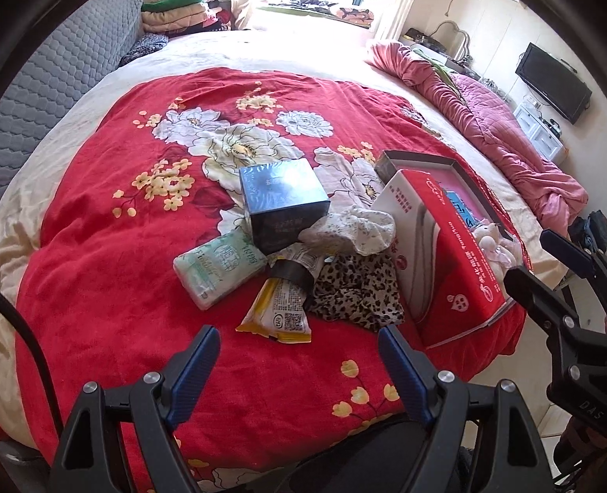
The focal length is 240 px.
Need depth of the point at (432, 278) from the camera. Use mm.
Approximately 206 mm.
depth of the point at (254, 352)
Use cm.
Roughly 18.8 cm.
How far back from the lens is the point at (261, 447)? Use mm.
The depth is 143 mm.
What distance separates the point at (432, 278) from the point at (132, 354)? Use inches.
11.4 in or so.
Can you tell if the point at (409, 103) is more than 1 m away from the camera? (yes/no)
No.
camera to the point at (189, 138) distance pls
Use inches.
Its depth is about 13.2 in.
